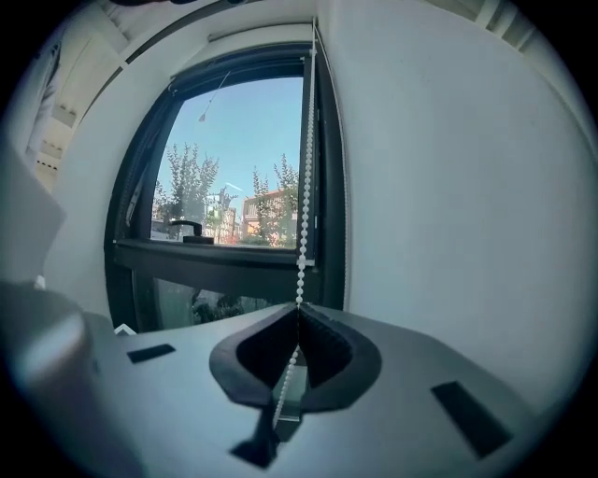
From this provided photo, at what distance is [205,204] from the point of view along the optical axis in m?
0.39

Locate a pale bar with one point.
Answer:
(258, 35)

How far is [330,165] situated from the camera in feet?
0.74

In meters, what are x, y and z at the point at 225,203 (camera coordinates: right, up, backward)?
(-0.219, 0.098, -0.383)

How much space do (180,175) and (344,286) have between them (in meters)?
0.61

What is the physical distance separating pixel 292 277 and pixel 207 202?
13.88 inches

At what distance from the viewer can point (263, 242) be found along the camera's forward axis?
1.218ft

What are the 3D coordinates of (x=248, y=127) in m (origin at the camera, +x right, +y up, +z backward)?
(-0.172, 0.364, -0.382)

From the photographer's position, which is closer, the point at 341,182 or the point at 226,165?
the point at 341,182

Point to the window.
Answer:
(234, 168)

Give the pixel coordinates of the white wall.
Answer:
(449, 186)

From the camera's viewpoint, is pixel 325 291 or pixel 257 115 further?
pixel 257 115

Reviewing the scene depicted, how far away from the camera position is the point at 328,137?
234mm

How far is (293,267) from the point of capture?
0.846 ft

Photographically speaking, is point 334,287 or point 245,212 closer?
point 334,287

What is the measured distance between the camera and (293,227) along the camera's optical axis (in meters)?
0.37

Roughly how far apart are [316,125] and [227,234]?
0.37m

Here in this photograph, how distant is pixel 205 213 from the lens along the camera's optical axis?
0.39 m

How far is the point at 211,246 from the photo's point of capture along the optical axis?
0.27m

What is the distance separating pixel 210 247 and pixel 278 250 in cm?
14.4

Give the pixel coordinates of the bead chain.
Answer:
[307, 171]
